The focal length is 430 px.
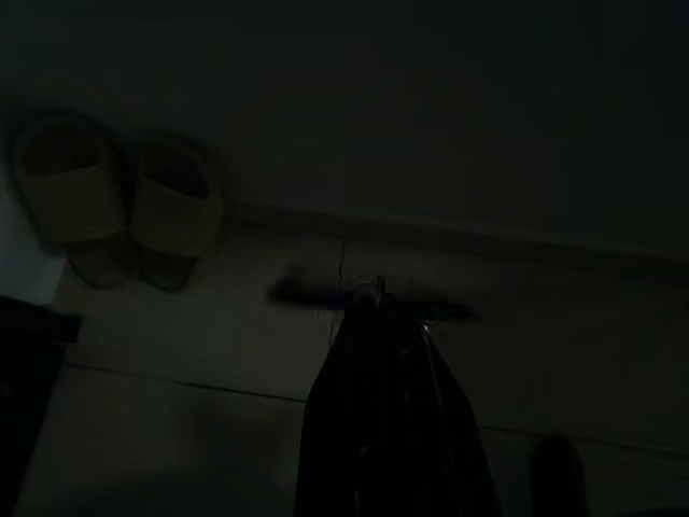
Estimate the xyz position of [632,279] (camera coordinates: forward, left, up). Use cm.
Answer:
(73.9, -50.3, -3.2)

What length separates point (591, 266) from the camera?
737 mm

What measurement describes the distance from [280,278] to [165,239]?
0.177 m

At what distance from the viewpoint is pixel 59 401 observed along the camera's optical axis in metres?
0.566

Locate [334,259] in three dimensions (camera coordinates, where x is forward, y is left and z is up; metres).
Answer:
(0.656, 0.015, 0.003)

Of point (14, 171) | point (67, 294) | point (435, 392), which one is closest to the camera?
point (435, 392)

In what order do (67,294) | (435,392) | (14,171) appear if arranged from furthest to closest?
1. (67,294)
2. (14,171)
3. (435,392)

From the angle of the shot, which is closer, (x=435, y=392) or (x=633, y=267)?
(x=435, y=392)

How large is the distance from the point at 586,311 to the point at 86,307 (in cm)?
78.5

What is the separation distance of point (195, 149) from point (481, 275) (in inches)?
18.81

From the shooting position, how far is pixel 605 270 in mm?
738

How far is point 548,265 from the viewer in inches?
28.76

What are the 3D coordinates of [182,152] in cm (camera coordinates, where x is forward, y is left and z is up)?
(49.5, 18.8, 12.6)

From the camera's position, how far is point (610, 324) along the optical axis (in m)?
0.725

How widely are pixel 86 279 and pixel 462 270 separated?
0.559m

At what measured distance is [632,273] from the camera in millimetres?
741

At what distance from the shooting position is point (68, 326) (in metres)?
0.560

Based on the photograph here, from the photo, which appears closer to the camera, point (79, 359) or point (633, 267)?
point (79, 359)

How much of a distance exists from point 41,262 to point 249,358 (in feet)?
1.004

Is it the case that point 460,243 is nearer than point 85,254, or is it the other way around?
point 85,254

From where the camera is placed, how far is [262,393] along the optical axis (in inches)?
23.10

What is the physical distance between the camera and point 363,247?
0.670 m
